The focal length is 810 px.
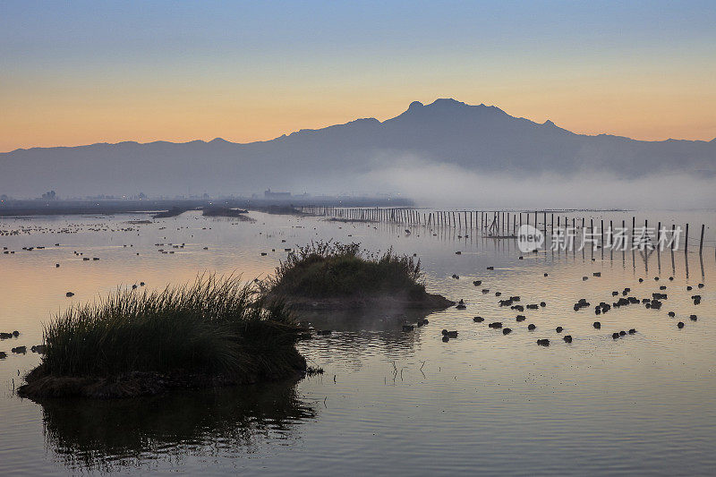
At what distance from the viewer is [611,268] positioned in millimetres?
66125

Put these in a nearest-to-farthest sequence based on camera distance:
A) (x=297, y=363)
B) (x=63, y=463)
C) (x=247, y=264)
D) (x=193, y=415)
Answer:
(x=63, y=463) → (x=193, y=415) → (x=297, y=363) → (x=247, y=264)

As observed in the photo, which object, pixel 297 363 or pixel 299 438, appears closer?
pixel 299 438

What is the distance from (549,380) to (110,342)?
13287 mm

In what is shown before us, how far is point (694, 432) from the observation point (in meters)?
19.6

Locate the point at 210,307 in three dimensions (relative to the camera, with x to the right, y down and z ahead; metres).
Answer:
(-4.68, 2.19, 25.73)

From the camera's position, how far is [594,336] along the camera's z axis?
33.3 m

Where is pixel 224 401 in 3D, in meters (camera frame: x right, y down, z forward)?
(-3.79, 4.62, 22.97)

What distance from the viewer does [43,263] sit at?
70438mm

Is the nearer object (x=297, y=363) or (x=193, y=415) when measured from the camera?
(x=193, y=415)

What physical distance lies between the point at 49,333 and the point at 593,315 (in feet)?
84.3

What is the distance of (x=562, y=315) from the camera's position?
3934cm

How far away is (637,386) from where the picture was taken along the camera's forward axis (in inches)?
965

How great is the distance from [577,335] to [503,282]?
71.6 feet

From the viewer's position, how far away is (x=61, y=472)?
1739 centimetres

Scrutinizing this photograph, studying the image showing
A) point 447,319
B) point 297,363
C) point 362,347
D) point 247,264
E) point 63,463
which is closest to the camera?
point 63,463

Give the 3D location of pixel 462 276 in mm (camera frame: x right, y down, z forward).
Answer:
(7737, 2789, 60125)

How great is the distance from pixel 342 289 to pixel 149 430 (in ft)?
72.1

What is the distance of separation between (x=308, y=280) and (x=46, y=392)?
2084 centimetres

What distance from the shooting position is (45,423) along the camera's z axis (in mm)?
20875

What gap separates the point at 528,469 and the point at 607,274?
154 feet

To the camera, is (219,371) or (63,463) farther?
(219,371)

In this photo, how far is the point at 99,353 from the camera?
76.0 ft
